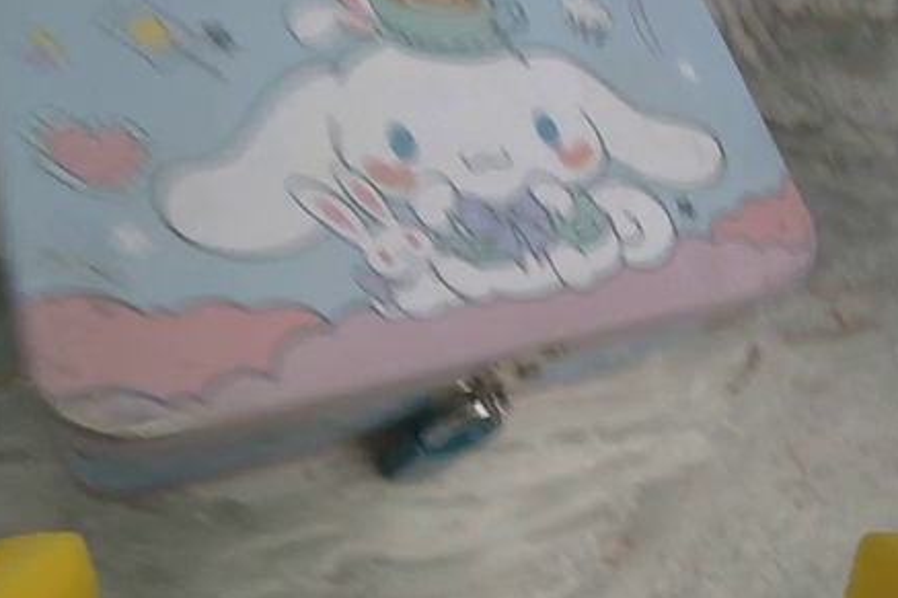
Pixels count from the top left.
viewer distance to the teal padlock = 7.3 in
